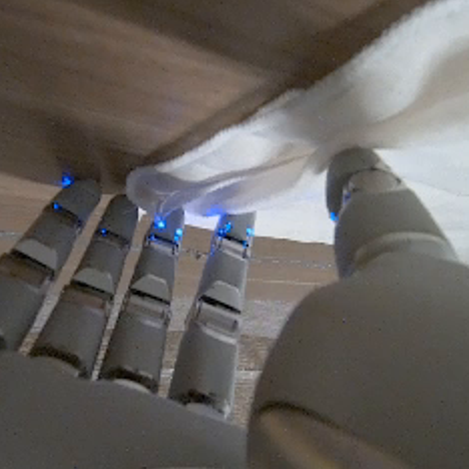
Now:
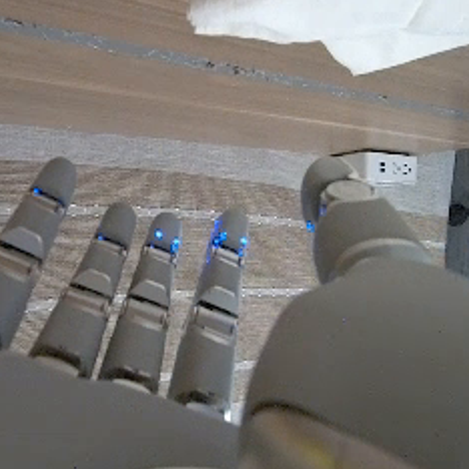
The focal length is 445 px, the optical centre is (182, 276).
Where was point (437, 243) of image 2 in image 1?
hidden
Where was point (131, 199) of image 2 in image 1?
hidden
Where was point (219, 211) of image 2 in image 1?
hidden
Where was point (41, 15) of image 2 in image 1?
out of view
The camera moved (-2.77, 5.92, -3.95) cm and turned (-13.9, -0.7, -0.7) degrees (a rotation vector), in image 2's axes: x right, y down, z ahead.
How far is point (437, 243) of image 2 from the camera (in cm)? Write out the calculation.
In image 1: hidden, so can't triangulate
Depth ≈ 95.8 cm
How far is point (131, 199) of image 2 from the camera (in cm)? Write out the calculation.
In image 1: hidden, so can't triangulate
Depth ≈ 61.7 cm
